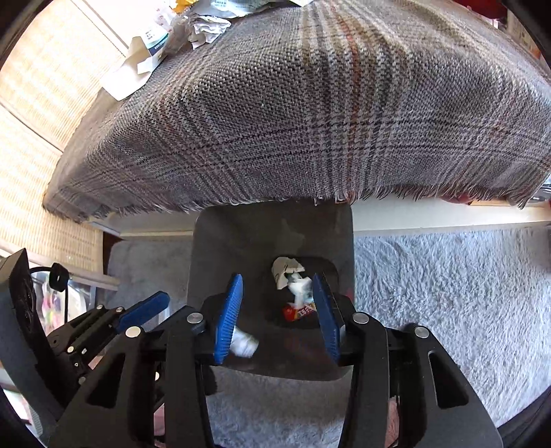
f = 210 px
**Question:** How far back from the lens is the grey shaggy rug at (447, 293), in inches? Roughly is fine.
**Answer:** 12 in

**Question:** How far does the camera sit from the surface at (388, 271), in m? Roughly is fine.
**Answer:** 0.37 m

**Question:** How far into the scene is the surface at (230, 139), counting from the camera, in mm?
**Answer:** 141 mm

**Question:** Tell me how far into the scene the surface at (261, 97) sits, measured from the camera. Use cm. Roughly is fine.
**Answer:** 10 cm

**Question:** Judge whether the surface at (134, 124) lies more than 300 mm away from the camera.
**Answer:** no

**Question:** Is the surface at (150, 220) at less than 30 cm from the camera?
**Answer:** no

